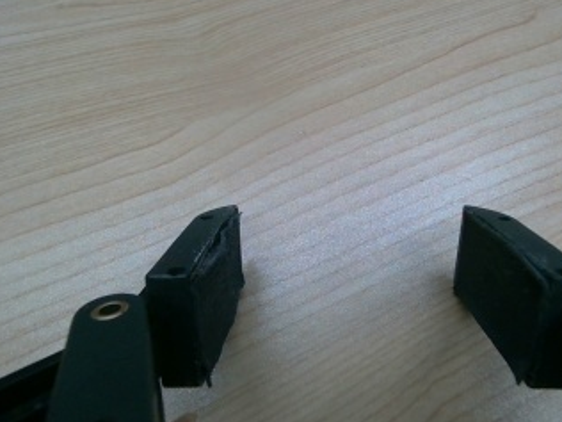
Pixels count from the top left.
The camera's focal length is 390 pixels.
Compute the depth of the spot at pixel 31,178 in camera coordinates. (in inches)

5.3

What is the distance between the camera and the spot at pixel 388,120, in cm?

13.6

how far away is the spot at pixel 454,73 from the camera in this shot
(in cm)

14.6

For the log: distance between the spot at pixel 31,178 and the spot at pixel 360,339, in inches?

4.6

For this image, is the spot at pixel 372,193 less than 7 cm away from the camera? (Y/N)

N

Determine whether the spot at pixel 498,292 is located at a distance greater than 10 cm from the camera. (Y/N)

N

